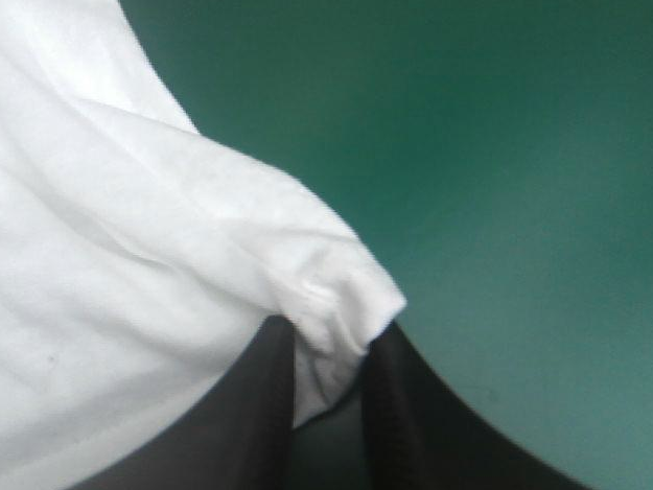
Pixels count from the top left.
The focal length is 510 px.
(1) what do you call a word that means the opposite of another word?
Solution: it's called an antonym.
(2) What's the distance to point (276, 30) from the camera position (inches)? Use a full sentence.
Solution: Point (276, 30) is at a depth of 6.6 inches.
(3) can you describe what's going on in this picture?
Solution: a dark two-fingered gripper at the bottom edge is pinching part of a piece of white cloth. the cloth spreads out to the left with soft folds, over a plain teal-green surface. the view is close up and a bit blurry.
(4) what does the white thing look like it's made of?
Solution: soft woven or knit fabric
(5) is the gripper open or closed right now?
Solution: it's mostly closed, with a bunched bit of the white material pinched between its fingers.
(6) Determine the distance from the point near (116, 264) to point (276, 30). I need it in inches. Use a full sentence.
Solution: The actual distance between the point near (116, 264) and point (276, 30) is close to 3.6 inches.
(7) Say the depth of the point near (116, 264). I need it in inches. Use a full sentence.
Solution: The point near (116, 264) lies at roughly 5.2 inches from the camera.
